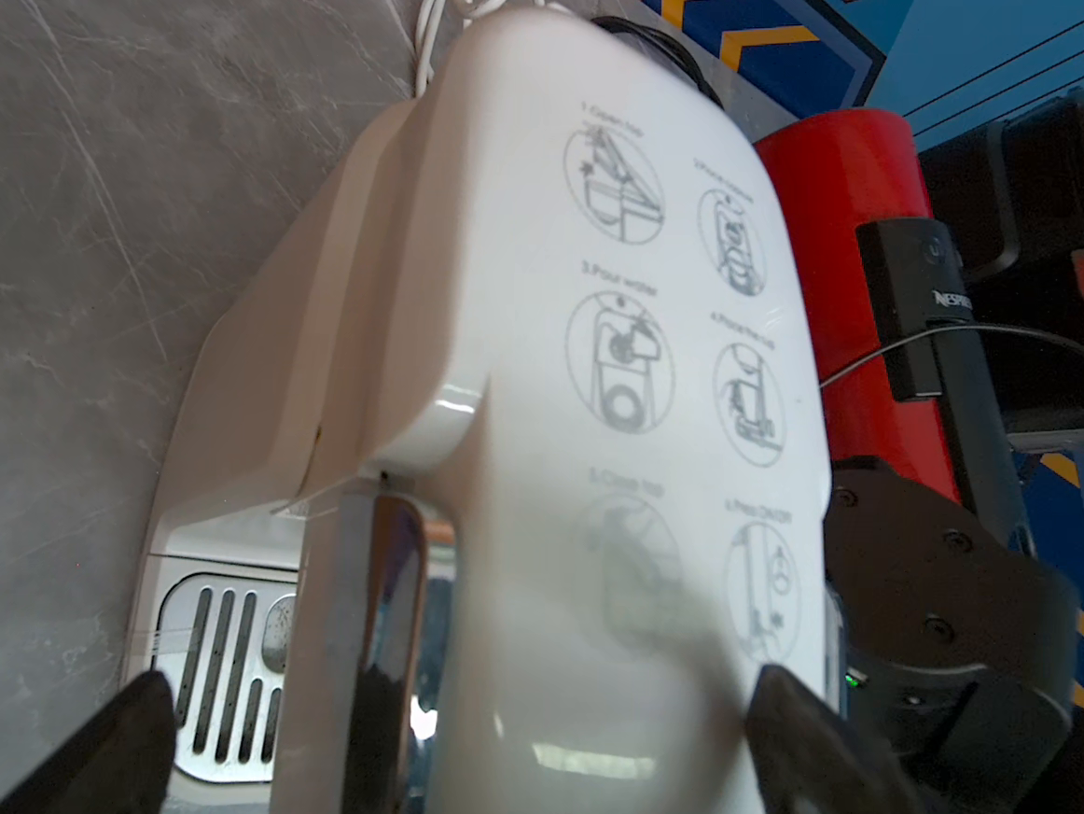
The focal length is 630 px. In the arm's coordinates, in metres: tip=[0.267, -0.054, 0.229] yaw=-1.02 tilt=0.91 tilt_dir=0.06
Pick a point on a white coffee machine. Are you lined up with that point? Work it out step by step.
White coffee machine: at (481, 564)
Going straight down, the gripper lands at: (466, 701)
Gap right in the picture ≈ -0.007 m (as if seen from straight overhead; perspective puts the point's pixel right of the landing spot)
Gap up in the picture ≈ 0.019 m
Picture right, in the arm's axes = (cos(yaw), sin(yaw)) = (cos(-1.02), sin(-1.02)) = (0.523, -0.852)
Picture up, in the arm's axes = (-sin(yaw), cos(yaw)) = (0.852, 0.523)
Move = gap right × picture right + gap up × picture up = -0.007 × (0.523, -0.852) + 0.019 × (0.852, 0.523) = (0.013, 0.016) m
New position = tip + move = (0.267, -0.054) + (0.013, 0.016) = (0.280, -0.038) m
Length of the move = √(0.013² + 0.016²) = 0.021 m
Lined up (within 0.02 m)? 0.021 ≥ 0.02, so no
